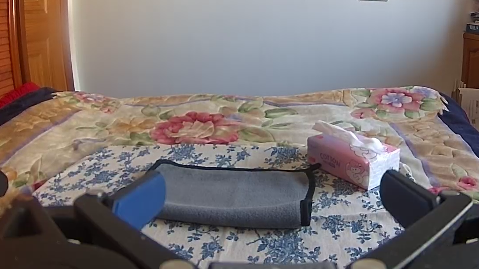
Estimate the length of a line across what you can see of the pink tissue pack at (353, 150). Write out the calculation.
Actual size ≈ 8.6 cm
Opposite edges: (341, 179), (361, 135)
Apparent size = sqrt((361 - 341)^2 + (179 - 135)^2) = 48 px
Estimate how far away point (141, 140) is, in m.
0.810
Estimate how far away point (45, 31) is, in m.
1.640
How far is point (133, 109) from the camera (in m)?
1.061
